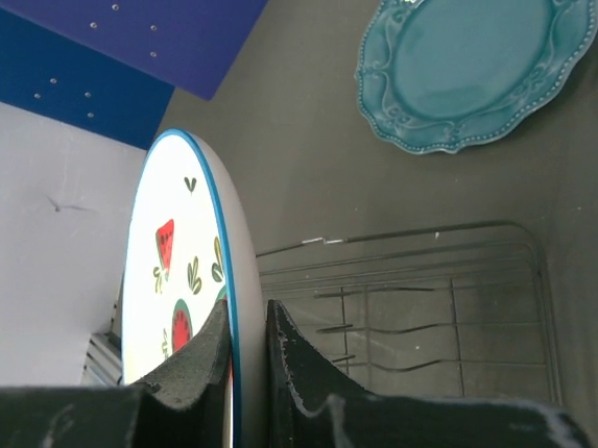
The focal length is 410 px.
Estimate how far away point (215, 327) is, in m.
0.112
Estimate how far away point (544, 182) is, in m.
0.321
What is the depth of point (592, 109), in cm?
30.4
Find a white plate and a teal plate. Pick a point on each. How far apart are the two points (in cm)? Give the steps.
White plate: pixel (191, 254), depth ≈ 20.3 cm
Teal plate: pixel (453, 72), depth ≈ 37.7 cm
Difference across the image ≈ 27.2 cm
Depth difference = 37.7 − 20.3 = 17.4 cm
Straight-line distance = √(difference across the image² + depth difference²) = √(27.2² + 17.4²) = 32.3 cm
